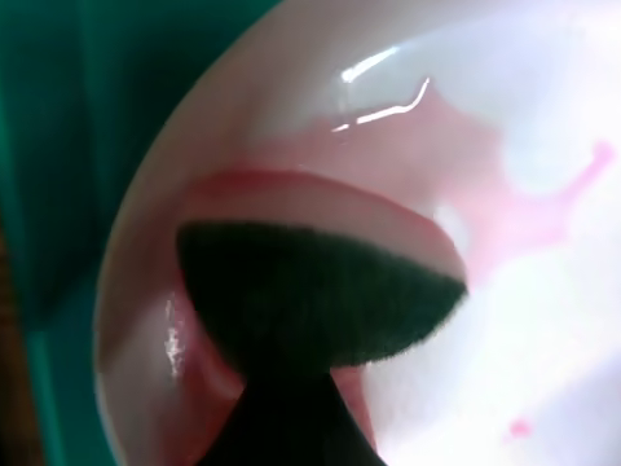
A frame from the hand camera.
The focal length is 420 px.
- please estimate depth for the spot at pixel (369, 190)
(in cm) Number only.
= 10.2
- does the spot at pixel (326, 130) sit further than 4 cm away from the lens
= Yes
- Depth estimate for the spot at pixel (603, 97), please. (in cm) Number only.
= 9.8
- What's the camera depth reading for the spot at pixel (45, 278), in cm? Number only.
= 8.8
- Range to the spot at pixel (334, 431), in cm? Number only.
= 6.3
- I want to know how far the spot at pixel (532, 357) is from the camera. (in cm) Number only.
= 12.1
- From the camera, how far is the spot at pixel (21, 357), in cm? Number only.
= 10.8
